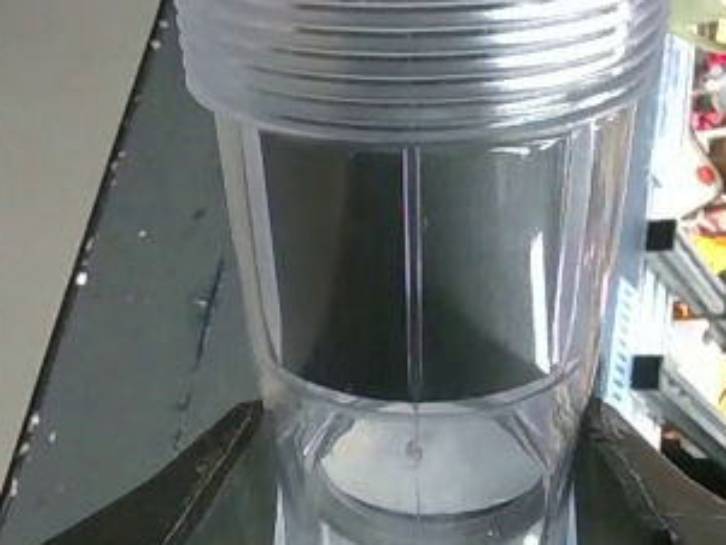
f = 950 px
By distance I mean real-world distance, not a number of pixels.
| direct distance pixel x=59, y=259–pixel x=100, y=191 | 3.2 cm |
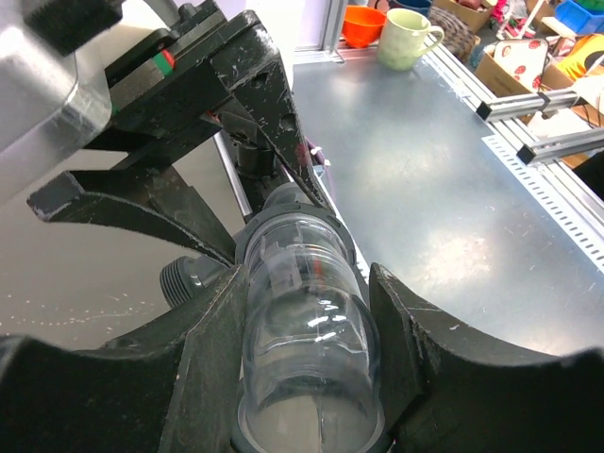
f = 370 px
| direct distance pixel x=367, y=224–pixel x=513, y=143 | 37.4 cm |
